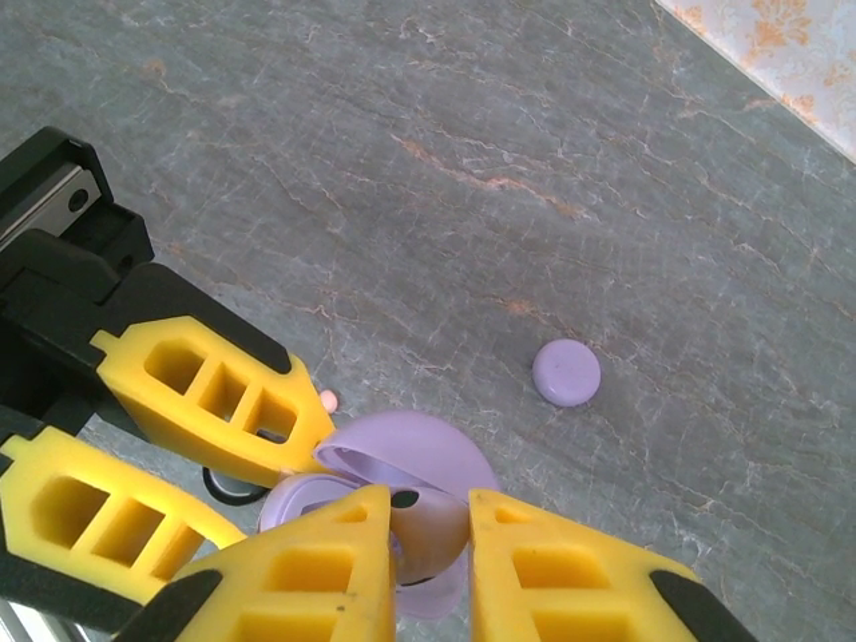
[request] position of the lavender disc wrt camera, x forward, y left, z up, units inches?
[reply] 14.8, -3.8, -1.5
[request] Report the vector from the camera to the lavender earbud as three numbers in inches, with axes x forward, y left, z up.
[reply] 3.4, 0.0, -1.4
